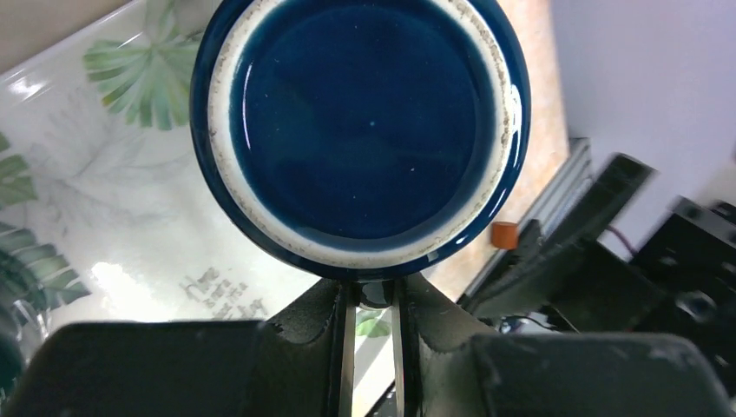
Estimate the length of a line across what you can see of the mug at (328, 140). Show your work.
True size ≈ 7.8 cm
Opposite edges: (193, 140), (527, 140)
Size in the image = 527 - 193 = 334 px
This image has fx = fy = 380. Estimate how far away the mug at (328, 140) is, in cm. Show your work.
Distance from the camera = focal length * true size / size in the image = 380 * 7.8 / 334 = 8.9 cm
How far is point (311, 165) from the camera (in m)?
0.091
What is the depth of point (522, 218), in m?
0.530
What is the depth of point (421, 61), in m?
0.086
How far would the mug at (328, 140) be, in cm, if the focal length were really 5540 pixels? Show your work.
Distance from the camera = focal length * true size / size in the image = 5540 * 7.8 / 334 = 129.4 cm
